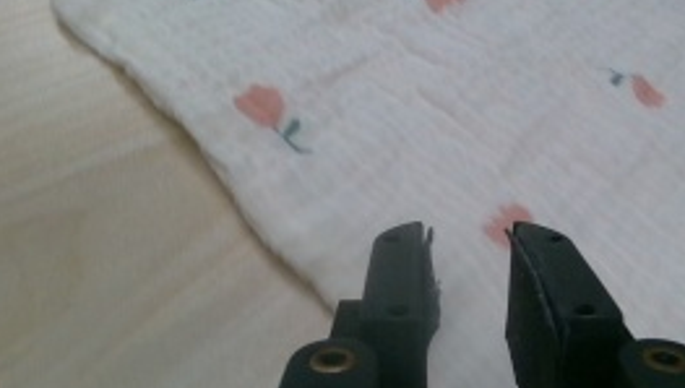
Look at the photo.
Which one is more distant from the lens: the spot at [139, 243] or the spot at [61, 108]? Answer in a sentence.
Of the spot at [139, 243] and the spot at [61, 108], the more distant from the viewpoint is the spot at [61, 108].
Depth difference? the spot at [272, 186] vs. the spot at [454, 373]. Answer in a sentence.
The spot at [272, 186] is farther from the camera than the spot at [454, 373] by 2.9 centimetres.
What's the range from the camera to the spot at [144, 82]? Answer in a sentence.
In camera coordinates, the spot at [144, 82] has a depth of 18.3 centimetres.
